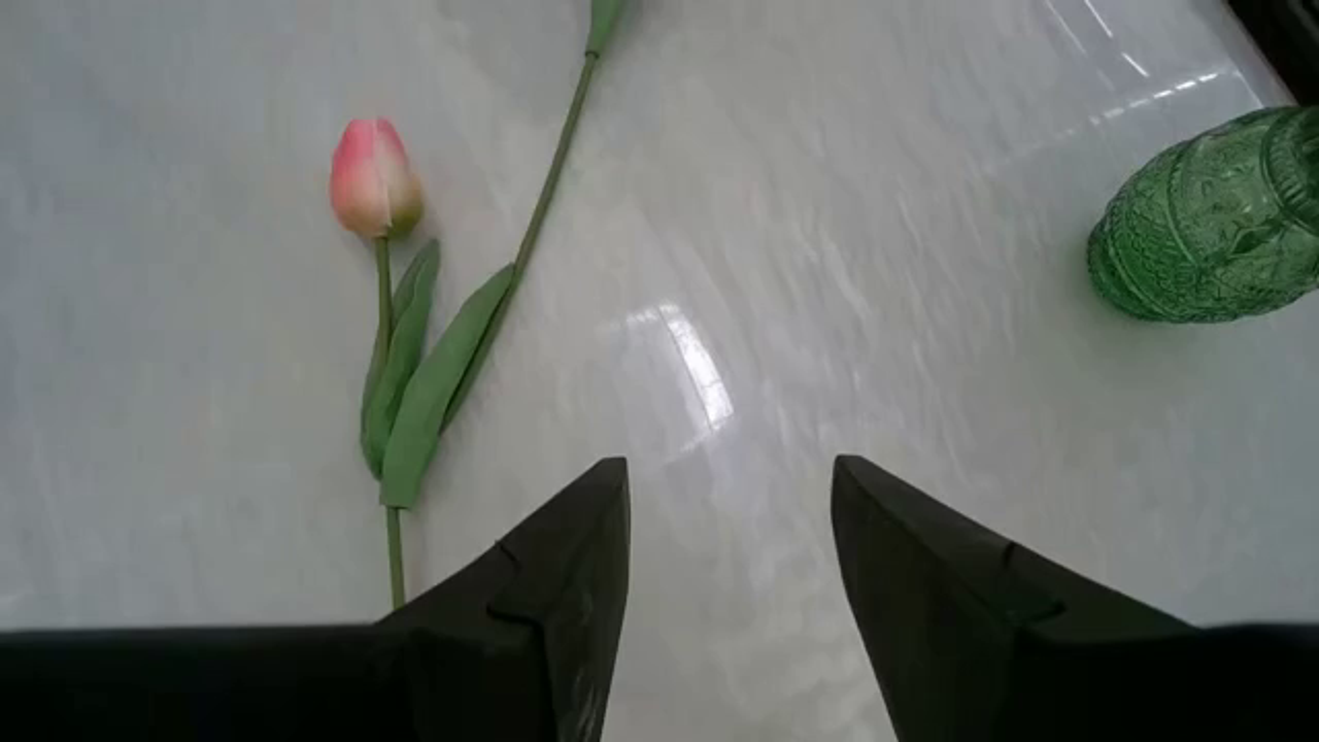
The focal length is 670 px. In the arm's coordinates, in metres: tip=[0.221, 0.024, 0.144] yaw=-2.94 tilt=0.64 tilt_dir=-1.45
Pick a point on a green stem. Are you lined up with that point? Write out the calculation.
Green stem: at (392, 512)
Spot straight below the gripper: (668, 531)
Gap right in the image ≈ -0.101 m
Gap up in the image ≈ 0.005 m
Image right, in the arm's axes = (cos(yaw), sin(yaw)) = (cos(-2.94), sin(-2.94)) = (-0.980, -0.200)
Image up, in the arm's axes = (-sin(yaw), cos(yaw)) = (0.200, -0.980)
Move = gap right × image right + gap up × image up = -0.101 × (-0.980, -0.200) + 0.005 × (0.200, -0.980) = (0.100, 0.015) m
Target = tip + move = (0.221, 0.024) + (0.100, 0.015) = (0.321, 0.039) m
Length of the move = √(0.100² + 0.015²) = 0.101 m
Lined up (within 0.02 m)? 0.101 ≥ 0.02, so no
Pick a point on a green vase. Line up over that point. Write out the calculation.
Green vase: at (1206, 233)
Spot straight below the gripper: (668, 531)
Gap right in the image ≈ 0.187 m
Gap up in the image ≈ 0.103 m
Image right, in the arm's axes = (cos(yaw), sin(yaw)) = (cos(-2.94), sin(-2.94)) = (-0.980, -0.200)
Image up, in the arm's axes = (-sin(yaw), cos(yaw)) = (0.200, -0.980)
Move = gap right × image right + gap up × image up = 0.187 × (-0.980, -0.200) + 0.103 × (0.200, -0.980) = (-0.163, -0.138) m
Target = tip + move = (0.221, 0.024) + (-0.163, -0.138) = (0.058, -0.114) m
Length of the move = √((-0.163)² + (-0.138)²) = 0.214 m
Lined up before the move (within 0.02 m)? 0.214 ≥ 0.02, so no
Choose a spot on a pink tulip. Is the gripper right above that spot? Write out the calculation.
Pink tulip: at (374, 178)
Spot straight below the gripper: (668, 531)
Gap right in the image ≈ -0.112 m
Gap up in the image ≈ 0.124 m
Image right, in the arm's axes = (cos(yaw), sin(yaw)) = (cos(-2.94), sin(-2.94)) = (-0.980, -0.200)
Image up, in the arm's axes = (-sin(yaw), cos(yaw)) = (0.200, -0.980)
Move = gap right × image right + gap up × image up = -0.112 × (-0.980, -0.200) + 0.124 × (0.200, -0.980) = (0.135, -0.099) m
Target = tip + move = (0.221, 0.024) + (0.135, -0.099) = (0.356, -0.075) m
Length of the move = √(0.135² + (-0.099)²) = 0.167 m
Lined up (within 0.02 m)? 0.167 ≥ 0.02, so no
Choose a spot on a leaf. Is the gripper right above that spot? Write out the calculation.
Leaf: at (442, 372)
Spot straight below the gripper: (668, 531)
Gap right in the image ≈ -0.086 m
Gap up in the image ≈ 0.056 m
Image right, in the arm's axes = (cos(yaw), sin(yaw)) = (cos(-2.94), sin(-2.94)) = (-0.980, -0.200)
Image up, in the arm's axes = (-sin(yaw), cos(yaw)) = (0.200, -0.980)
Move = gap right × image right + gap up × image up = -0.086 × (-0.980, -0.200) + 0.056 × (0.200, -0.980) = (0.095, -0.038) m
Target = tip + move = (0.221, 0.024) + (0.095, -0.038) = (0.316, -0.014) m
Length of the move = √(0.095² + (-0.038)²) = 0.102 m
Lined up (within 0.02 m)? 0.102 ≥ 0.02, so no
